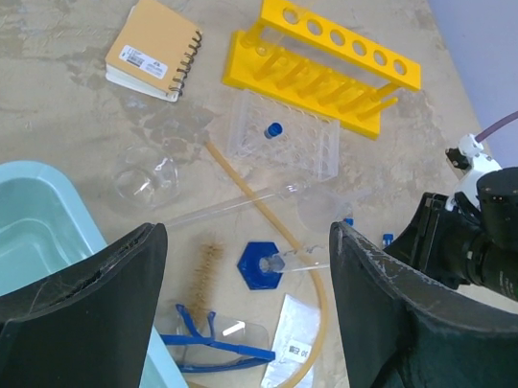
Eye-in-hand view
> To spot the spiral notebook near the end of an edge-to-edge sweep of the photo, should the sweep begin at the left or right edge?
Right.
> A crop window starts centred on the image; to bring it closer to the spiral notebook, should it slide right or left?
Left.
